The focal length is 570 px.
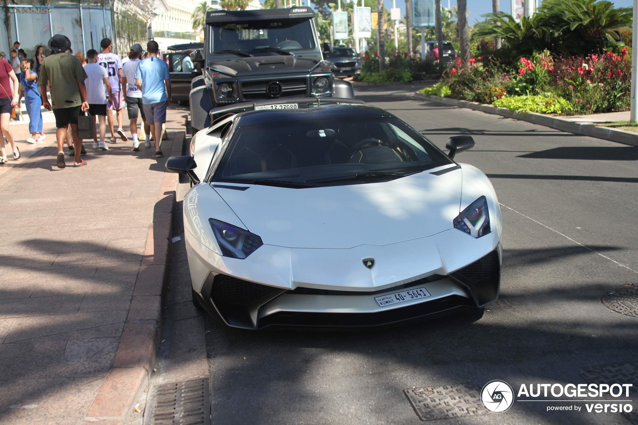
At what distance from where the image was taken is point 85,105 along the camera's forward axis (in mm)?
8820

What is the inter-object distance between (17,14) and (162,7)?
30.1 metres

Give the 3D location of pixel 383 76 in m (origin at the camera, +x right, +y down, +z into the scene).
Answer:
(3.32, -6.96, 29.00)

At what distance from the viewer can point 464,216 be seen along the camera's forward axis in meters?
3.48

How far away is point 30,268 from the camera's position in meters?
4.80

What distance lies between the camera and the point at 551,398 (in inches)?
106

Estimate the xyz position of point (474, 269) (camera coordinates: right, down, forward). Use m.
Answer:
(0.90, 0.33, 3.30)

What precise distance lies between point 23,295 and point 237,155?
1.90m

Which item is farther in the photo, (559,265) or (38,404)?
(559,265)

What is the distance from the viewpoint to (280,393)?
289cm

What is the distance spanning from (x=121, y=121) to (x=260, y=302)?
9602 mm

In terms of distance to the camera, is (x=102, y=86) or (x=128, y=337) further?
(x=102, y=86)

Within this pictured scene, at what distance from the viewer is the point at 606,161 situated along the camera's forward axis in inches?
329

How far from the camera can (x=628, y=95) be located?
13016 millimetres

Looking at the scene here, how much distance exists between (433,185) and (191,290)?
2004 mm

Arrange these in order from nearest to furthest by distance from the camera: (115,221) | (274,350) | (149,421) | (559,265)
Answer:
1. (149,421)
2. (274,350)
3. (559,265)
4. (115,221)

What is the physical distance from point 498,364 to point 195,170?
12.7 feet

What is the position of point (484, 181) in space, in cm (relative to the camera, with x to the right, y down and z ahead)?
(115, -21, 394)

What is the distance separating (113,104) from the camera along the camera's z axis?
1152 centimetres

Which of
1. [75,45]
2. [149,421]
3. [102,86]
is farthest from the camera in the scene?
[75,45]

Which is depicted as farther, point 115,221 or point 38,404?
point 115,221

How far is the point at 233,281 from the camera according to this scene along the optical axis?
3.25m

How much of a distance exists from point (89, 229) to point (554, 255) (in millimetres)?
4448
